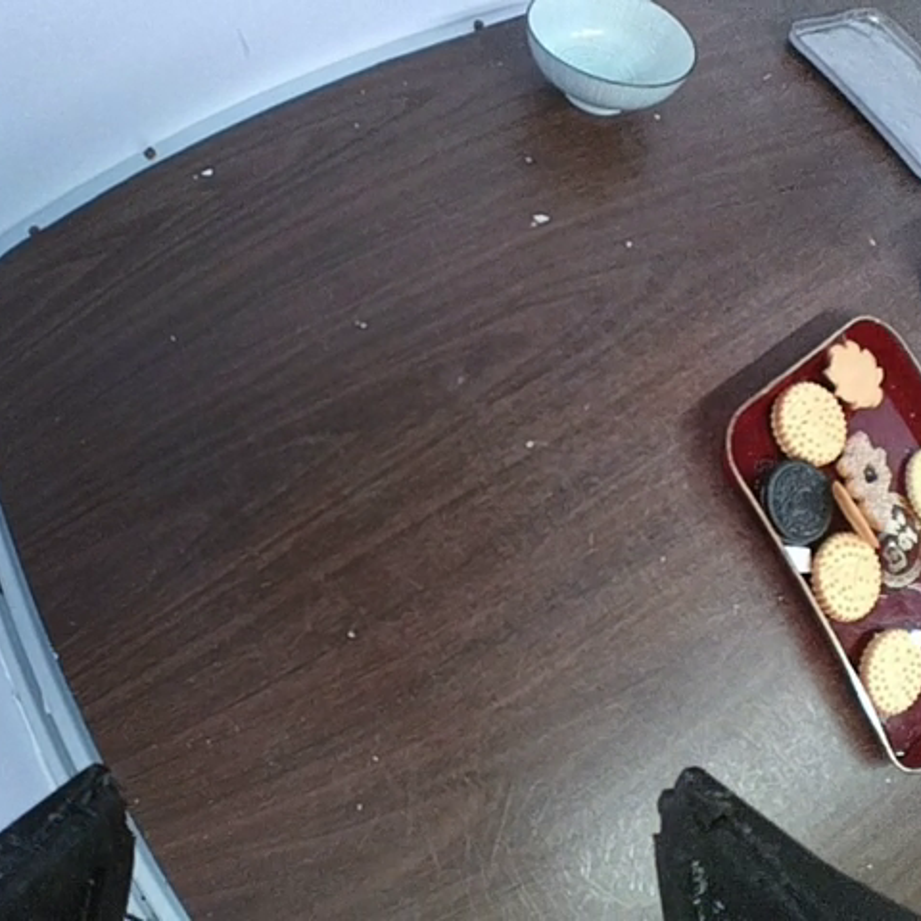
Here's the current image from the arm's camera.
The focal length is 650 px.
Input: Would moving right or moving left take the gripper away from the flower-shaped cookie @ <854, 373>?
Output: Left.
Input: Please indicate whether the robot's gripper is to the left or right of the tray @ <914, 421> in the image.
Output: Left.
